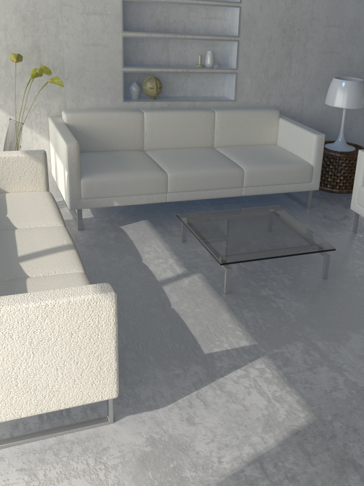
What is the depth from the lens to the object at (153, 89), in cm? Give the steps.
Edge pixels: (158, 78), (145, 94)
Physical size parallel to the image plane ≈ 16.4 cm
Size in the image = √((158 - 145)² + (94 - 78)²) = 21 px
Focal length ≈ 600 px
Depth = focal length · physical size / size in the image = 600 · 16.4 / 21 = 468.6 cm
